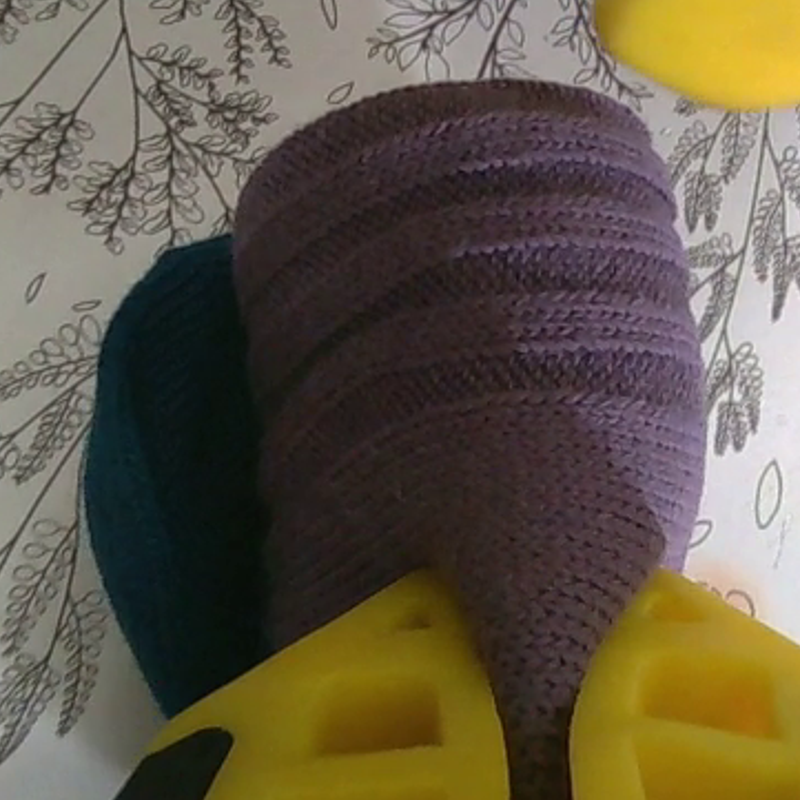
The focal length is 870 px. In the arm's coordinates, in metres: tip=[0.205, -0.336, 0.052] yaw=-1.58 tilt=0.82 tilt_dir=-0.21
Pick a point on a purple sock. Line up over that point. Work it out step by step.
Purple sock: pixel (468, 353)
Where the gripper would land: (483, 626)
Error right in the picture ≈ -0.010 m
Error up in the picture ≈ 0.025 m
Picture right, in the arm's axes = (cos(yaw), sin(yaw)) = (cos(-1.58), sin(-1.58)) = (-0.009, -1.000)
Picture up, in the arm's axes = (-sin(yaw), cos(yaw)) = (1.000, -0.009)
Move = error right * picture right + error up * picture up = -0.010 * (-0.009, -1.000) + 0.025 * (1.000, -0.009) = (0.025, 0.010) m
New position = tip + move = (0.205, -0.336) + (0.025, 0.010) = (0.230, -0.326) m
Length of the move = sqrt(0.025^2 + 0.010^2) = 0.027 m
Lined up already (within 0.02 m)? 0.027 >= 0.02, so no
